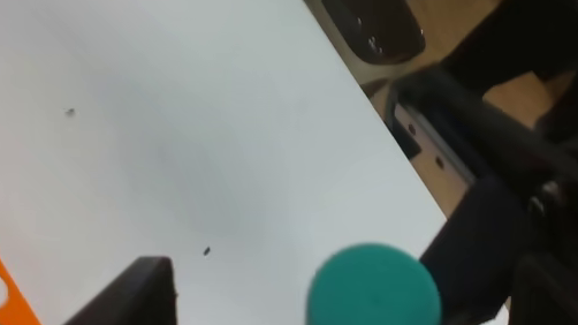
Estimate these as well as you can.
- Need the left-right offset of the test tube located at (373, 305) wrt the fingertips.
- I'd say 0.004 meters to the right.
